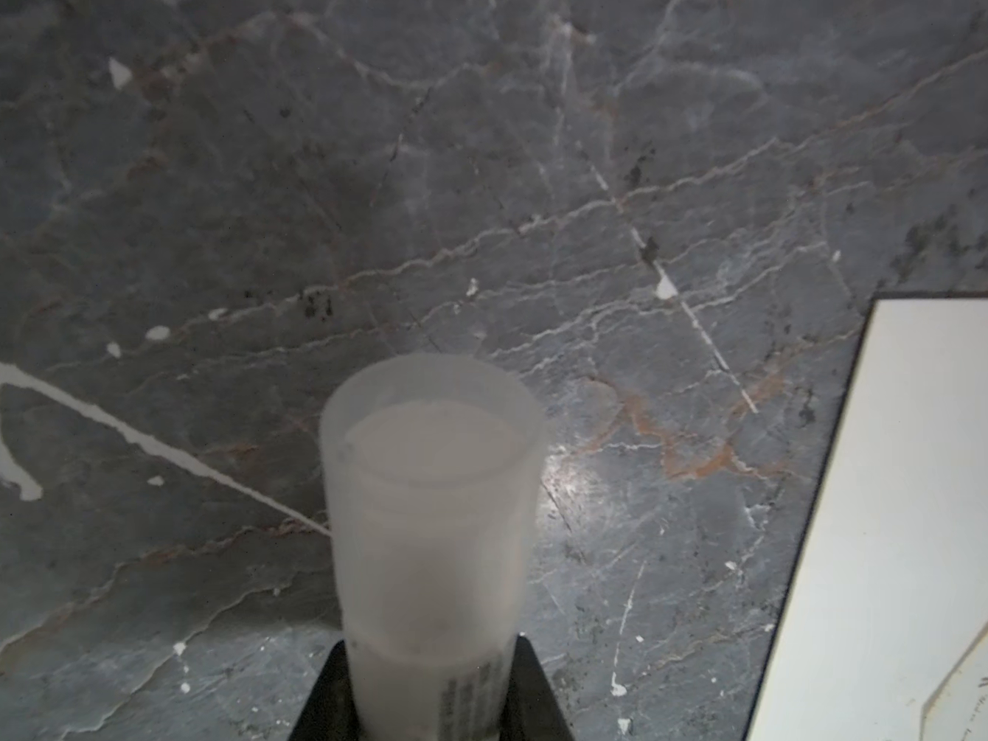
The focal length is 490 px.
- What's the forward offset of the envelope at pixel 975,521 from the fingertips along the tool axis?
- 3.6 centimeters or so.
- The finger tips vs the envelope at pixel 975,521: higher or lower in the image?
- The finger tips are lower in the image.
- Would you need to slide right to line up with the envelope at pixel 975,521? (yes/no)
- yes
